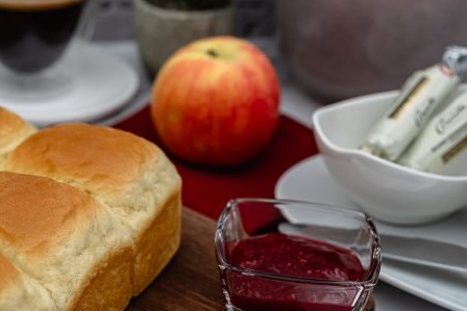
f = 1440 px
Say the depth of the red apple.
0.774 metres
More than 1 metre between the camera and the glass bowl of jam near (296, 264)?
nope
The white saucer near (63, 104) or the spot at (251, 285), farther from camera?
the white saucer near (63, 104)
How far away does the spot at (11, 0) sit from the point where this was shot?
0.821 metres
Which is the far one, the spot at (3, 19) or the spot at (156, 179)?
the spot at (3, 19)
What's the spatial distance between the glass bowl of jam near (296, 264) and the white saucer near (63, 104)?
0.258 metres
